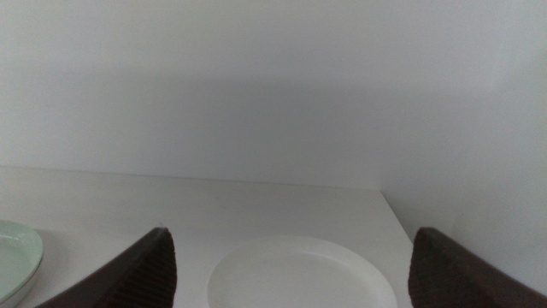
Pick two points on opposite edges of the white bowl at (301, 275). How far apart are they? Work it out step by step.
Physical size ~ 18.0 cm
Edge pixels: (213, 271), (379, 271)
Apparent size = 379 - 213 = 166 px
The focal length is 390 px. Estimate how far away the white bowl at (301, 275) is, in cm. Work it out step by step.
Distance = focal length * physical size / apparent size = 390 * 18.0 / 166 = 42.3 cm
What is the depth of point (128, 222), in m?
0.515
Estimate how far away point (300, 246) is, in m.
0.472
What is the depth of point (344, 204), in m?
0.622
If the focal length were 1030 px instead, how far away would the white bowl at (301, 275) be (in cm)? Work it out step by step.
Distance = focal length * physical size / apparent size = 1030 * 18.0 / 166 = 111.7 cm
